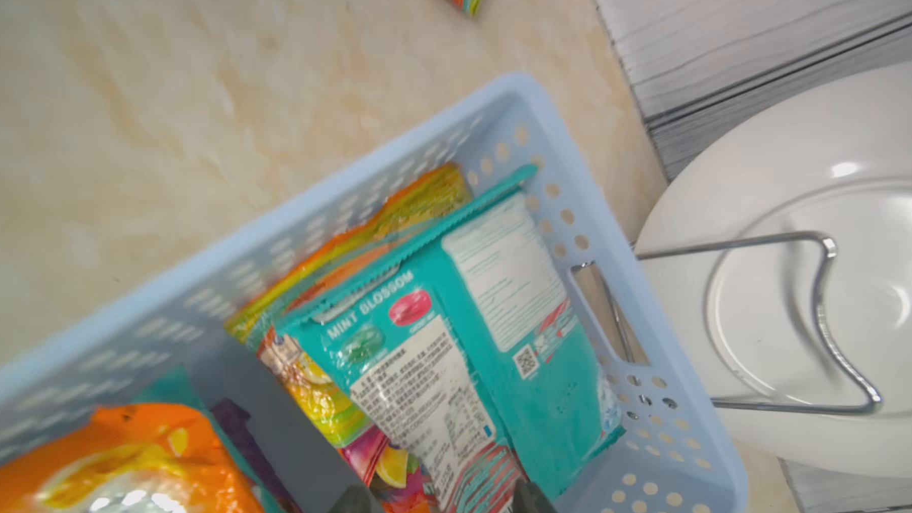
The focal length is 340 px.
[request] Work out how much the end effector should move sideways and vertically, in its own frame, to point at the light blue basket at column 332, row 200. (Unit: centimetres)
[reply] To center the light blue basket at column 332, row 200 on the tool axis, the gripper moves 4 centimetres to the left and 7 centimetres up.
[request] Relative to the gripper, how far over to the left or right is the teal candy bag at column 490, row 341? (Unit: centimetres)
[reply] For the teal candy bag at column 490, row 341: 2 centimetres to the right.
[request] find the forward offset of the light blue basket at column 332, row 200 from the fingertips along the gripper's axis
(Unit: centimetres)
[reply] 5 centimetres more.
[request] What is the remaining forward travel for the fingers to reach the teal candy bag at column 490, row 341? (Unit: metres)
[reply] 0.07 metres ahead.
